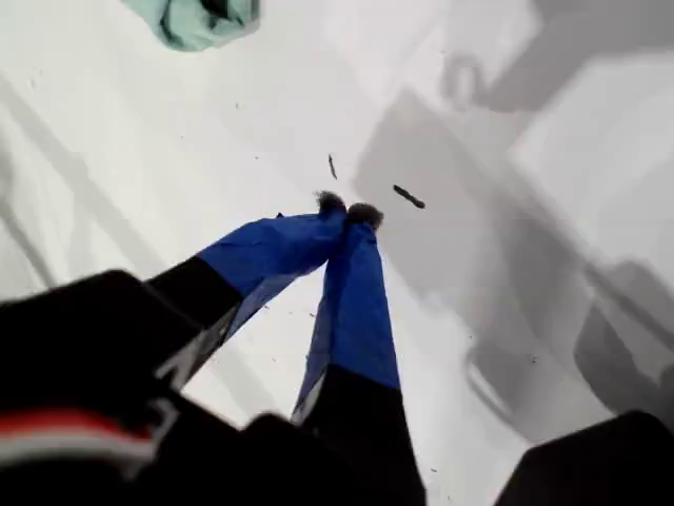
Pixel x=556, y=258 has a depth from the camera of 0.165 m.
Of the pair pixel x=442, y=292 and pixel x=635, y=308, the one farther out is pixel x=442, y=292.
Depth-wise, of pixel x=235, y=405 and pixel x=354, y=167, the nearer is pixel x=354, y=167.
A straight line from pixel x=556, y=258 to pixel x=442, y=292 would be 0.046 m long.
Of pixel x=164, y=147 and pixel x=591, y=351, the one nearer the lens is pixel x=591, y=351.
